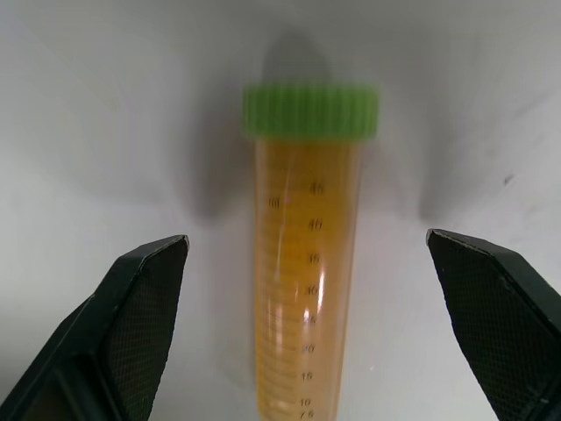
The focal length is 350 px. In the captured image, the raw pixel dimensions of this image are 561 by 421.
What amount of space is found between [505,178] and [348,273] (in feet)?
0.18

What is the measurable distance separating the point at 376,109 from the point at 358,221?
34mm

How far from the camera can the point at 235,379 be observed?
13.4 cm

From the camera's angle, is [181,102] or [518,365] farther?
[181,102]

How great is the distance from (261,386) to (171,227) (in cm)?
6.1

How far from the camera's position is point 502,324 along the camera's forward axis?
0.07m

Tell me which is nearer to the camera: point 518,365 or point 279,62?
point 518,365

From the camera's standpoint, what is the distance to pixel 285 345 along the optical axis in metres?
0.10

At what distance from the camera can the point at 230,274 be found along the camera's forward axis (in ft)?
0.40

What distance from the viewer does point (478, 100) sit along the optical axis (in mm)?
96

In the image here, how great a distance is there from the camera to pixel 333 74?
0.10 metres

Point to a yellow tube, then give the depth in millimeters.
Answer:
(305, 280), 94 millimeters

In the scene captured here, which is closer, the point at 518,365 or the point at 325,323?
the point at 518,365

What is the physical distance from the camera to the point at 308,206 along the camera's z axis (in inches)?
3.38

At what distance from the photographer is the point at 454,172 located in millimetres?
102

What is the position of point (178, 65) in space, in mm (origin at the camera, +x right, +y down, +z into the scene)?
(-28, -42, 100)

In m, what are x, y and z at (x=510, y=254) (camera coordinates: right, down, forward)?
(0.049, 0.009, 0.071)
